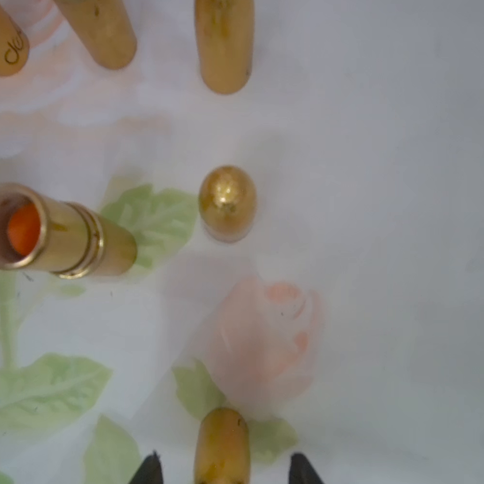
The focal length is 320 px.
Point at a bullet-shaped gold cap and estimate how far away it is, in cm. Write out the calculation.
Position in the image: (221, 456)
Opposite edges: (194, 463), (250, 463)
Span in the image = 250 - 194 = 56 px
True span ≈ 1.7 cm
Distance from the camera = focal length * true span / span in the image = 320 * 1.7 / 56 = 9.7 cm
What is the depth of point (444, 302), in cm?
12.1
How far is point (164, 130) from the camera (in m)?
0.12
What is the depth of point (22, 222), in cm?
6.9
